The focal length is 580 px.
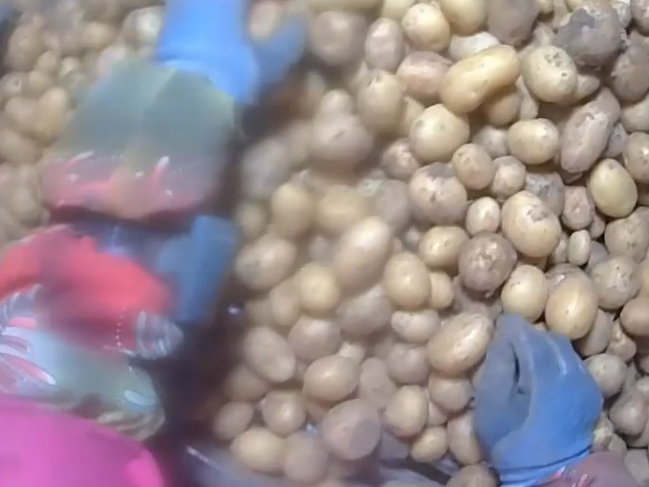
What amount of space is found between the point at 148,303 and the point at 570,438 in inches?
12.51

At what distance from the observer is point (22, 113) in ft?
1.646

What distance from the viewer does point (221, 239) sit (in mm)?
357

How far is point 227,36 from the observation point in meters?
0.365

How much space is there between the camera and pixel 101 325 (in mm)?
291

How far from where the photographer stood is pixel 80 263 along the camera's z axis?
0.296m

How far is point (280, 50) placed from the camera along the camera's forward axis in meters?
0.388

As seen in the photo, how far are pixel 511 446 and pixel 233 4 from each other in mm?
374

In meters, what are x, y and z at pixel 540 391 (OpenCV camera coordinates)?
(0.151, 0.108, 0.378)

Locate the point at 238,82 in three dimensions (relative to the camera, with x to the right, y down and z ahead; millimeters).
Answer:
(-56, -105, 364)

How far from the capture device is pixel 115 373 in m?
0.276

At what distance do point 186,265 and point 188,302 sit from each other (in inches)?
0.92

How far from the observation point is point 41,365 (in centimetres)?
25.5

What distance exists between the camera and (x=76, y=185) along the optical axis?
30.5cm

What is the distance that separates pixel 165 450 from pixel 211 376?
3.39 inches

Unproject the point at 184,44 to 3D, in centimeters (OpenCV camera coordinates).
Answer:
(-9.4, -13.1, 36.0)
